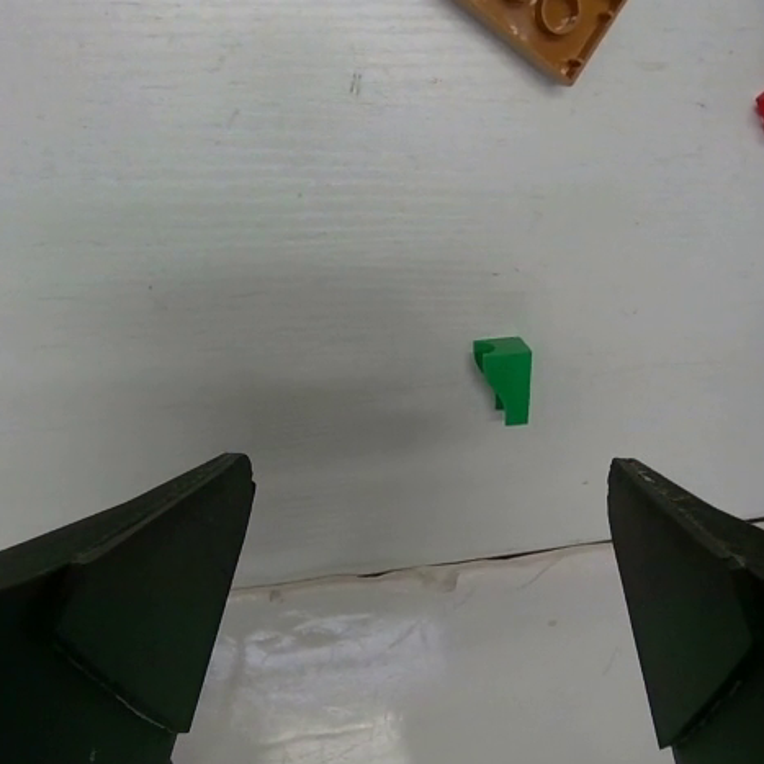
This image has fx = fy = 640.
Does the orange lego at (557, 33) have to shift right or left so it's in the horizontal middle of the photo? Format: JSON -> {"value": "left"}
Does forward motion of 0.07m put the gripper's fingertips on the near side of the point level with the orange lego at (557, 33)? Format: JSON -> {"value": true}
